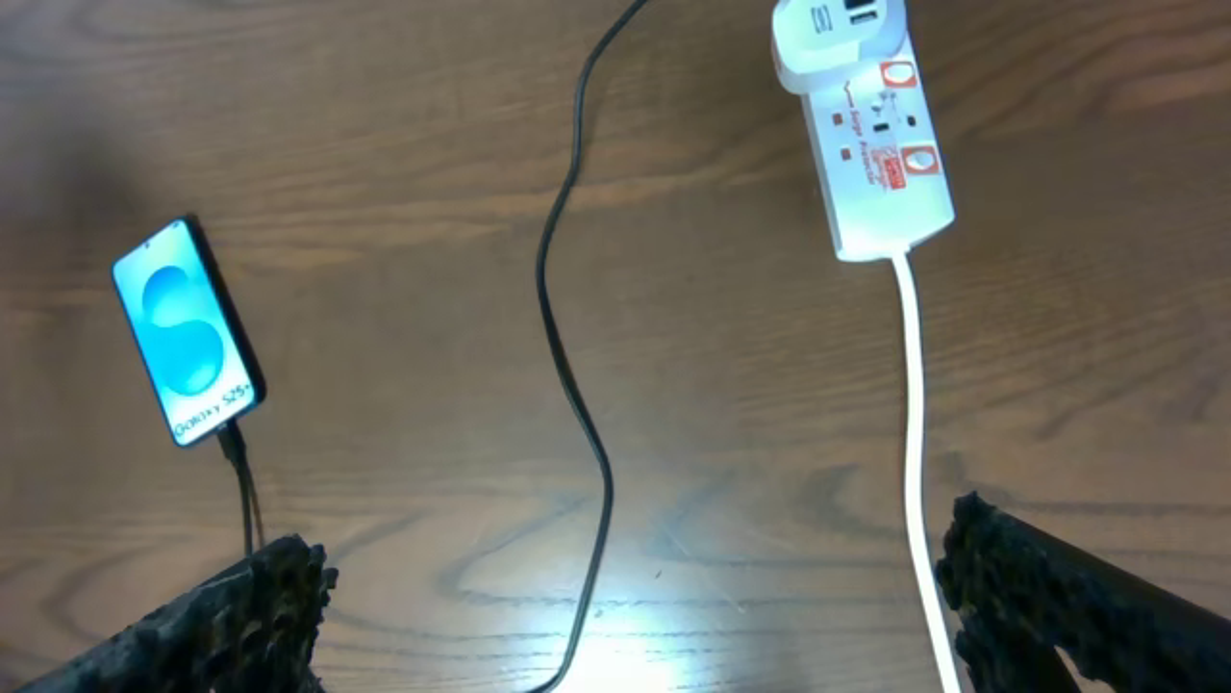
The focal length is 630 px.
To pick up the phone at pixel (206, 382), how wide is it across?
~0.077m

